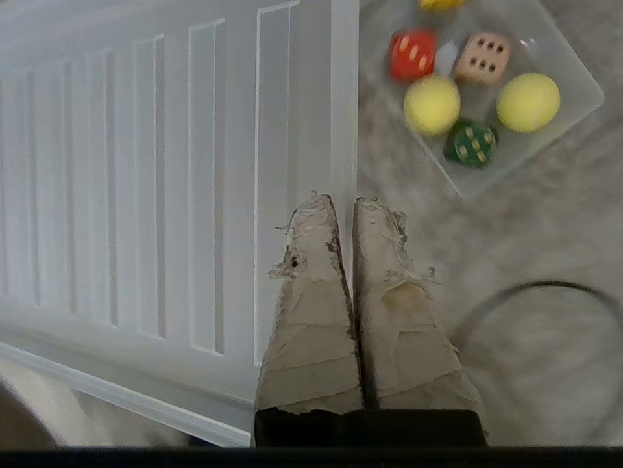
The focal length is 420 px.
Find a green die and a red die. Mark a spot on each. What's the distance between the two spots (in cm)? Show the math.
Green die: pixel (470, 144), depth ≈ 49.6 cm
Red die: pixel (413, 53), depth ≈ 48.8 cm
Offset across the image ≈ 12.5 cm
Depth offset = 49.6 − 48.8 = 0.8 cm
Distance = √(offset across the image² + depth offset²) = √(12.5² + 0.8²) = 12.5 cm
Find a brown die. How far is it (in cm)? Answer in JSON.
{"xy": [483, 59], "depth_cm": 47.6}
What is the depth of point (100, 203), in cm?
22.1
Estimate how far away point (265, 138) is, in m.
0.176
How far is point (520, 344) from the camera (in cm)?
58.7
